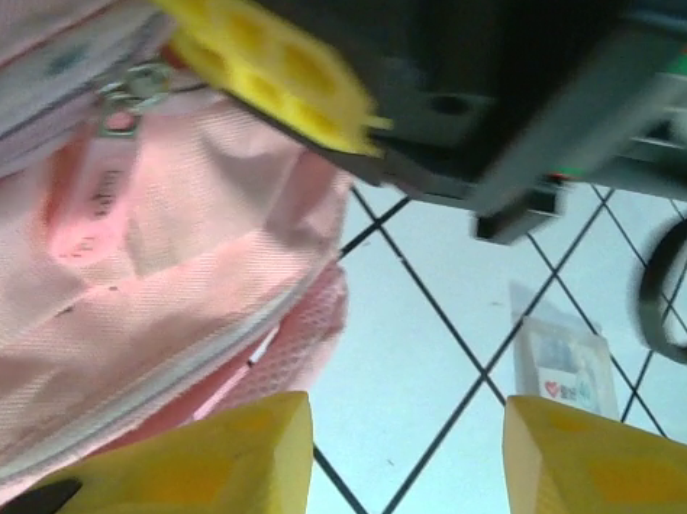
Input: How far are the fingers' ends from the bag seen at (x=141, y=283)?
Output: About 8 centimeters.
